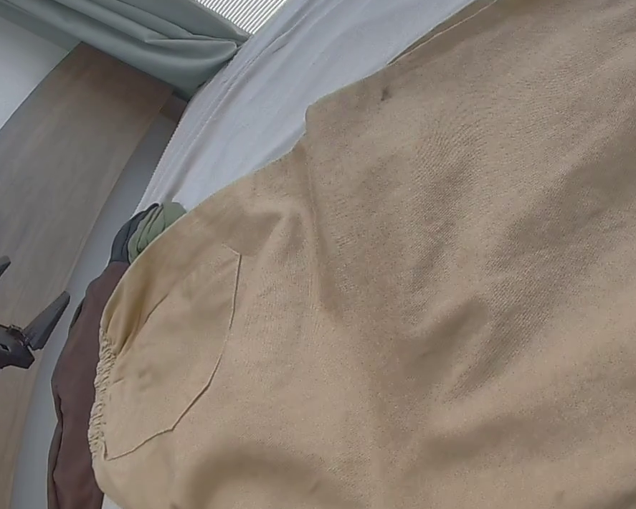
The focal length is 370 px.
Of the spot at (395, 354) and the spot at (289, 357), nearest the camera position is the spot at (395, 354).
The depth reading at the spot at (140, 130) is 1218 mm.
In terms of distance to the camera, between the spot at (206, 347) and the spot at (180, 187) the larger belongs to the spot at (180, 187).
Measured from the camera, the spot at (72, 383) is 438 mm away.
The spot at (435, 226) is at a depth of 129 mm.
